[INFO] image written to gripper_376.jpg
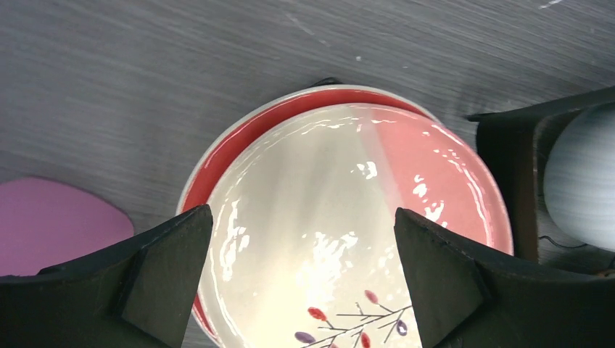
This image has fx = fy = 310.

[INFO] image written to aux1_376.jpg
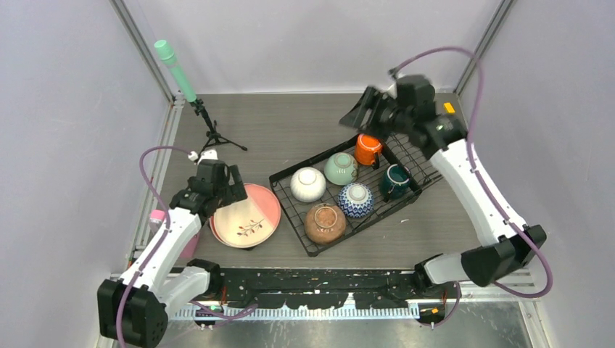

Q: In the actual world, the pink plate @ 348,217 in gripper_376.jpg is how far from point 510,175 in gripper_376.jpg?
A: ~10.7 centimeters
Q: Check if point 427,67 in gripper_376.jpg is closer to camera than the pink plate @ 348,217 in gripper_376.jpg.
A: no
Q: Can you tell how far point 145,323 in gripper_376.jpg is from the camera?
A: ~8.8 centimeters
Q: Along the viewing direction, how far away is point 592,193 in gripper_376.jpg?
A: ~21.0 centimeters
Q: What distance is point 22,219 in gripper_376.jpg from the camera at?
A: ~21.2 centimeters
